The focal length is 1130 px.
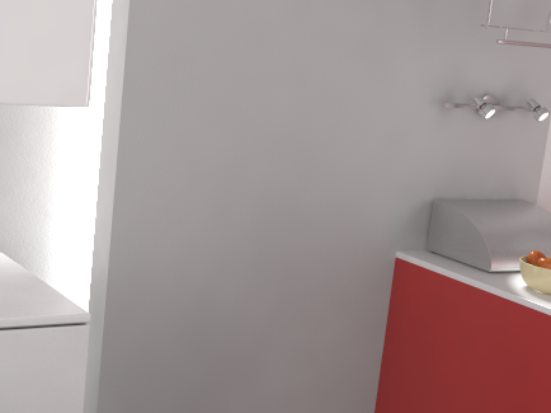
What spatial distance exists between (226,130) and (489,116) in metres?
0.91

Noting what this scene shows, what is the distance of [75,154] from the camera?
3248 mm

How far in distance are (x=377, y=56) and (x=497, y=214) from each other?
664 mm

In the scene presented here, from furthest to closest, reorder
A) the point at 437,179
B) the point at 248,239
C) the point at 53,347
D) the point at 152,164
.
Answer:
1. the point at 437,179
2. the point at 248,239
3. the point at 152,164
4. the point at 53,347

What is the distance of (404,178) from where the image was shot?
12.0 ft

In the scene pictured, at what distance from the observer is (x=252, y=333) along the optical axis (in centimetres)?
347

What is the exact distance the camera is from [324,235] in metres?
3.54

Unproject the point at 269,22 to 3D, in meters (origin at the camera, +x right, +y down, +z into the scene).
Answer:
(-0.02, -0.53, 3.27)

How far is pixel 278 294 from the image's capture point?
3.49 meters

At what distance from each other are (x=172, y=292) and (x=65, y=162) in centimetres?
49

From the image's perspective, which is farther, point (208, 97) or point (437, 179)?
point (437, 179)

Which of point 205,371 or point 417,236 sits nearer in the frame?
point 205,371

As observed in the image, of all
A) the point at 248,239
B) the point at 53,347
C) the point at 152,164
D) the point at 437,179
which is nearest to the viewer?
the point at 53,347

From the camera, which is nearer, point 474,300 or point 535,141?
point 474,300

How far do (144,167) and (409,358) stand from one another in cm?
113

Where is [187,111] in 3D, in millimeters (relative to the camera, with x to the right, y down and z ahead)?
(-250, -268, 3182)

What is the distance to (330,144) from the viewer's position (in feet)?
11.4

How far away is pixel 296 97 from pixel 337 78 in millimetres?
155

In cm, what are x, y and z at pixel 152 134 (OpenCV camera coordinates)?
(-34, -20, 314)

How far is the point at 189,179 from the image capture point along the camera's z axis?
323cm

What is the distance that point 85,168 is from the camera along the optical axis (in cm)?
327

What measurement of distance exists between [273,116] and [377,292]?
74cm

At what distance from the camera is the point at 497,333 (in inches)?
132
